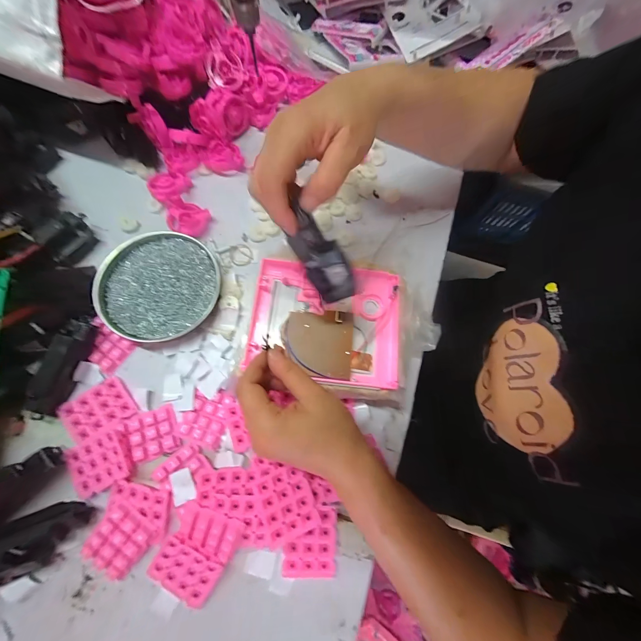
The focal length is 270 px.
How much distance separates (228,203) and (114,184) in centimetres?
15.9

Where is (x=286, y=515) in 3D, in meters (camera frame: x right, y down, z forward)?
(-0.032, 0.186, 0.261)

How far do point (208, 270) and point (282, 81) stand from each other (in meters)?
0.33

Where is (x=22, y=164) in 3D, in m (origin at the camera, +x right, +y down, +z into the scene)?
(-0.354, -0.186, 0.325)

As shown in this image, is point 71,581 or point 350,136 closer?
point 350,136

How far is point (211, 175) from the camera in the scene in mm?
393

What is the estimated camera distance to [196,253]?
1.117ft

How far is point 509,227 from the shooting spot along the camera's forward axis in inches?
35.45

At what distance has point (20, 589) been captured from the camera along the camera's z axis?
24.5 centimetres

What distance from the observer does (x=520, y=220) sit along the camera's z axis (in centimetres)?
87.4

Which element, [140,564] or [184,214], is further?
[184,214]

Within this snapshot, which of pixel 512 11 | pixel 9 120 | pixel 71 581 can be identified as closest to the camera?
pixel 71 581

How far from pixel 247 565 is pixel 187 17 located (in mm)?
646

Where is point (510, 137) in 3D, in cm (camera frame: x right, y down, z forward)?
(20.9, -20.1, 30.0)

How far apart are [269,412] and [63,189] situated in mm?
425

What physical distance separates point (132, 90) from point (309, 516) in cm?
55.5

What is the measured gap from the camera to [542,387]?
0.21 metres

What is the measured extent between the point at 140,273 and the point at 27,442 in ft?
0.67

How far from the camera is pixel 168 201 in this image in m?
0.36

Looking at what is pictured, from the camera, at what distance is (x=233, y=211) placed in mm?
380

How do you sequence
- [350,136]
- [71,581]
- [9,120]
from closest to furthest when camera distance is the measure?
[350,136] → [71,581] → [9,120]

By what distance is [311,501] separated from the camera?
26.8cm

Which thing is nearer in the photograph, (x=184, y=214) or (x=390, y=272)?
(x=390, y=272)
